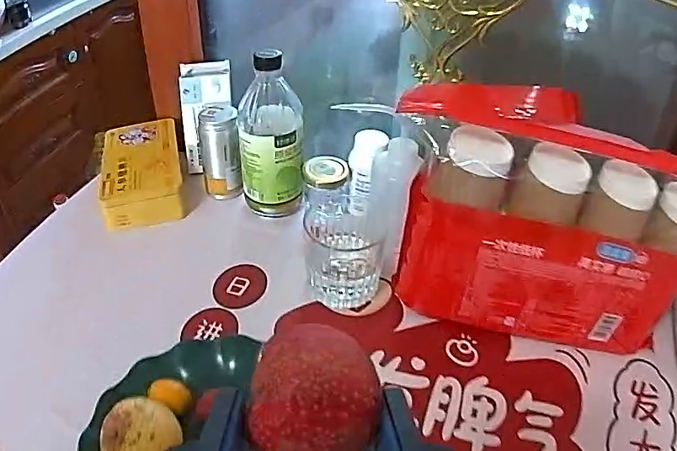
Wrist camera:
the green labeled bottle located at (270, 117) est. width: 6.9 centimeters
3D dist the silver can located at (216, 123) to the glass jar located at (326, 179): 14.6 centimeters
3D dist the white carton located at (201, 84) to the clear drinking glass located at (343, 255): 31.4 centimeters
